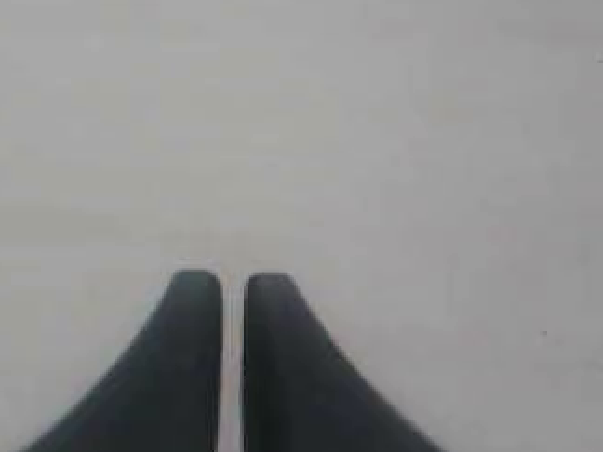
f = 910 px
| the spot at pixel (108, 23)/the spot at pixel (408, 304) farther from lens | The spot at pixel (108, 23). |
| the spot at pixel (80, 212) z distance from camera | 42.1 cm. |
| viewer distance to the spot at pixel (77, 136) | 46.9 cm. |
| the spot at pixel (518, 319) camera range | 38.3 cm. |
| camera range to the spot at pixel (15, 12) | 57.5 cm. |
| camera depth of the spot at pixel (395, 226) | 42.4 cm. |
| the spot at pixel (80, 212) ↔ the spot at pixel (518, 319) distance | 19.7 cm. |
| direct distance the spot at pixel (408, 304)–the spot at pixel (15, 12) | 34.3 cm. |
